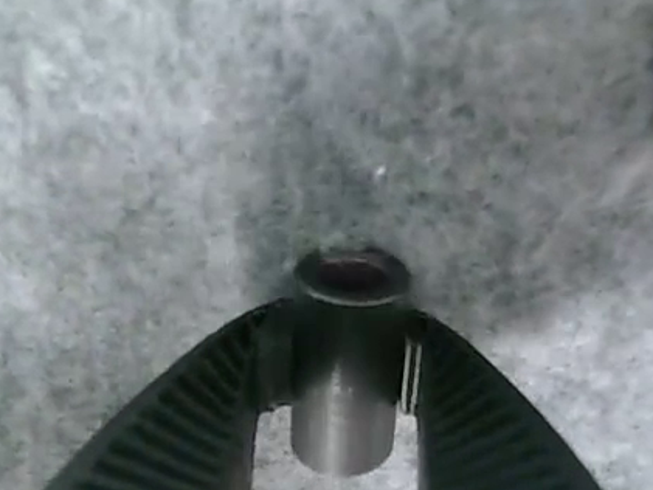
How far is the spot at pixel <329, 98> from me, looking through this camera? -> 104 millimeters
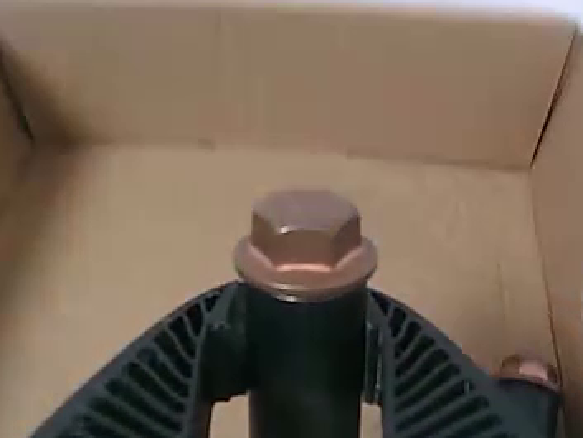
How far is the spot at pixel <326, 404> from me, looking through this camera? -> 121 millimeters
